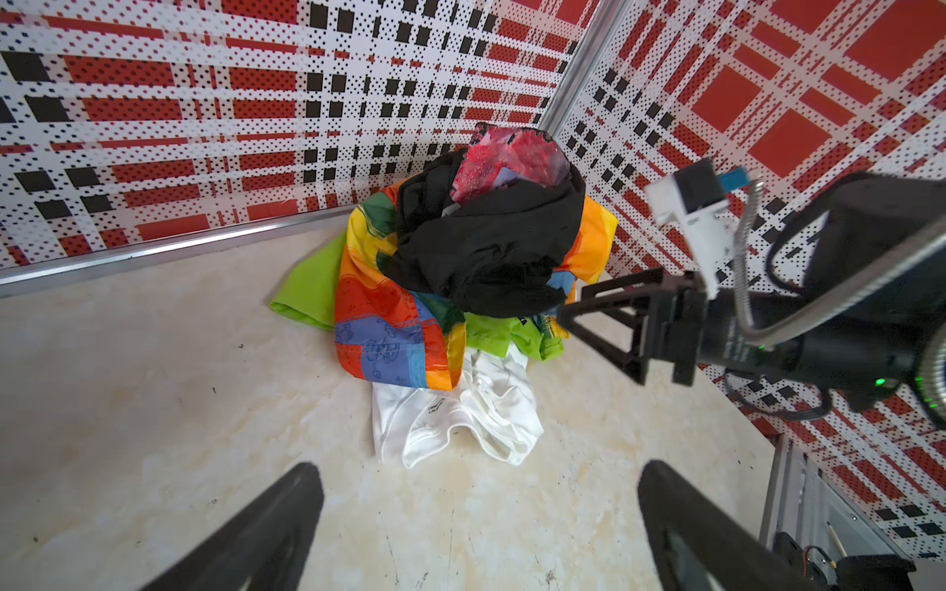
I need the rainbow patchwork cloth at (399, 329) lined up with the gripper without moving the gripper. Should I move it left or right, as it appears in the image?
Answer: right
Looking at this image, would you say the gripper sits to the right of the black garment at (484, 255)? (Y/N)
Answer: N
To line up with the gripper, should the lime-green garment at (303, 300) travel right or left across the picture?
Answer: right
